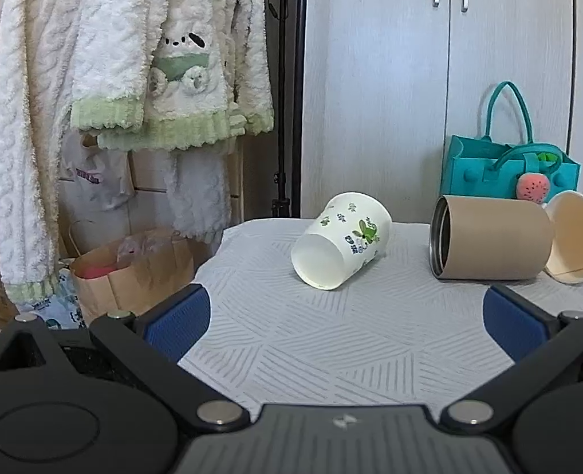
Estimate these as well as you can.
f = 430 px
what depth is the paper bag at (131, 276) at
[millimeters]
902mm.
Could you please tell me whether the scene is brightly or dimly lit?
Fairly brightly lit
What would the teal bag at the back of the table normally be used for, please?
It is normally used for carrying or storing belongings.
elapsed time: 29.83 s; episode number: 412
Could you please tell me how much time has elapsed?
29.83 s
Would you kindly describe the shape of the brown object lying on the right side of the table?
It is roughly cylindrical, like a cup lying on its side.
